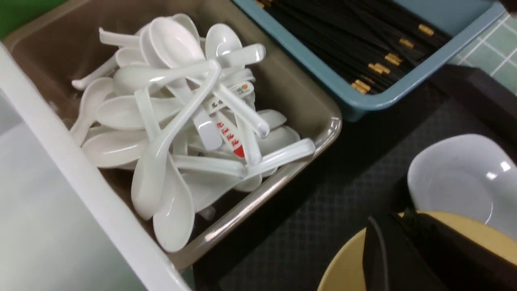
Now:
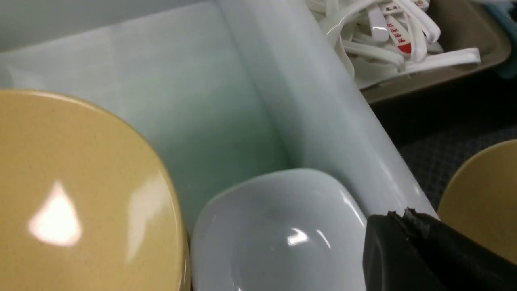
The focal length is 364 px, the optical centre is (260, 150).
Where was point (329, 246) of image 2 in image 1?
out of view
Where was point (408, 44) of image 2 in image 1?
[241, 148]
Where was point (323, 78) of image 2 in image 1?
[143, 277]
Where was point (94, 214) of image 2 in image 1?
out of view
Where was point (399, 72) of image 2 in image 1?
[242, 179]
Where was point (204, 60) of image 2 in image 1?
[40, 203]
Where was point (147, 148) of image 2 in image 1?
out of view
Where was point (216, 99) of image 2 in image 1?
[67, 249]
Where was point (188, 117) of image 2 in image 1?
[41, 284]
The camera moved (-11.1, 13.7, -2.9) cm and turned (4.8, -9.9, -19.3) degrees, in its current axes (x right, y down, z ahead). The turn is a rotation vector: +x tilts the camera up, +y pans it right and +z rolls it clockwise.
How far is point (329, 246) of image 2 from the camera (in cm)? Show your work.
Same point in image 1: out of view, so can't triangulate
Depth by eye ≈ 26.4 cm
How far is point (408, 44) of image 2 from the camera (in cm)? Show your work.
Same point in image 1: (241, 148)
Lens distortion: small
Corrected for the turn = (241, 148) rotated by (-4.8, 9.9, 19.3) degrees = (300, 182)
Shift in y = 182 - 44 = 138 px
Pixels from centre = 182 - 150 = 32 px
Depth = (focal length × move down - pixels from centre × move ahead) / shift = (364 × 13.7 - 32 × (-2.9)) / 138 = (4986.8 - (-92.8)) / 138 = 5079.6 / 138 = 36.8 cm
